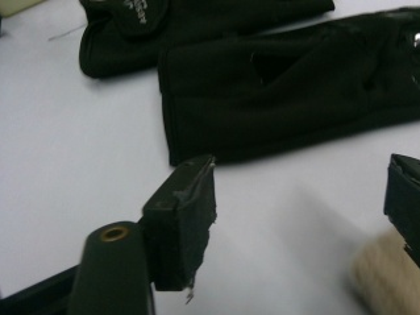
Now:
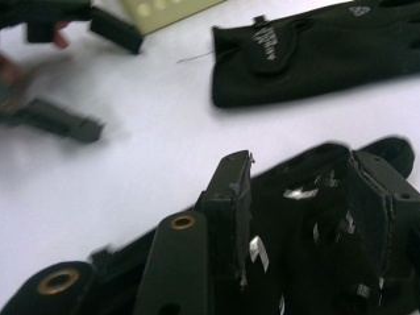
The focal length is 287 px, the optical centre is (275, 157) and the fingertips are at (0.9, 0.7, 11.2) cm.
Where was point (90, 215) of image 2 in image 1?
out of view
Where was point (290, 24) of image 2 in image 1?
out of view
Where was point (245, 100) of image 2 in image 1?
[121, 66]
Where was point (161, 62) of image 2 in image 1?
[30, 42]
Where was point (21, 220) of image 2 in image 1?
out of view
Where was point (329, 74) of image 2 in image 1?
[204, 30]
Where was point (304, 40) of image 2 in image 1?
[176, 1]
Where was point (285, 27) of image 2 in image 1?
out of view
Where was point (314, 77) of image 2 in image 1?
[188, 35]
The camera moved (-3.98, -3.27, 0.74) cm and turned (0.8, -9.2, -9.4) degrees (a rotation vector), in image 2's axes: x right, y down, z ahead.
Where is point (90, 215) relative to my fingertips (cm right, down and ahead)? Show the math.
In image 1: out of view, so can't triangulate
Depth by eye ~ 17.3 cm
Right of the camera = (x - centre x) * depth / focal length = (90 - 275) * 17.3 / 287 = -11.2 cm
Down from the camera = (y - centre y) * depth / focal length = (215 - 157) * 17.3 / 287 = 3.5 cm
From the fingertips = (right, down, depth) - fingertips = (-11.2, 3.5, 17.3) - (0.9, 0.7, 11.2) = (-12.1, 2.8, 6.1) cm
Would the fingertips close on that exact spot? no
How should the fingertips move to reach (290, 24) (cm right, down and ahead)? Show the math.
In image 1: out of view, so can't triangulate
Depth by eye ~ 21.6 cm
Right of the camera = (x - centre x) * depth / focal length = (290 - 275) * 21.6 / 287 = 1.1 cm
Down from the camera = (y - centre y) * depth / focal length = (24 - 157) * 21.6 / 287 = -10.0 cm
From the fingertips = (right, down, depth) - fingertips = (1.1, -10.0, 21.6) - (0.9, 0.7, 11.2) = (0.2, -10.7, 10.4) cm
Would the fingertips close on that exact spot? no
